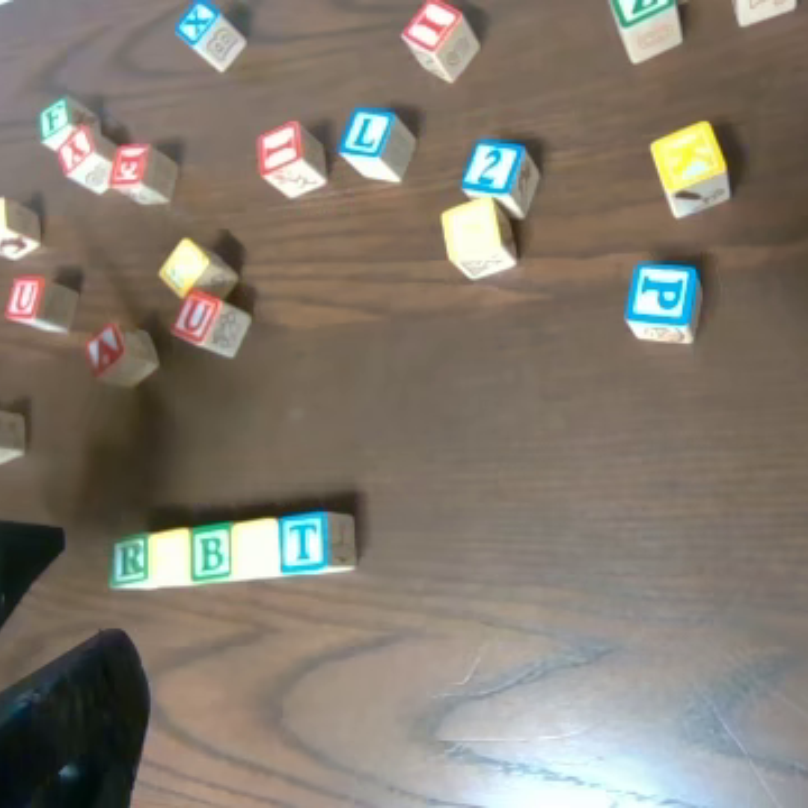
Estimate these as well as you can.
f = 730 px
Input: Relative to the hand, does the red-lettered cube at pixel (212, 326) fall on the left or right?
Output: Left
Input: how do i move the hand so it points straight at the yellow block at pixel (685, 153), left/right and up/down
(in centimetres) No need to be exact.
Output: 9 cm right, 3 cm up
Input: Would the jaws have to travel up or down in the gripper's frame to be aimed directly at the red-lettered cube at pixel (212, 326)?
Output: Down
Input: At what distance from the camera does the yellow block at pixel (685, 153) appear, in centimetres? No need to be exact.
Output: 35 cm
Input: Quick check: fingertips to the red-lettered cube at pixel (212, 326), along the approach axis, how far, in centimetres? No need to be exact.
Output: 35 cm
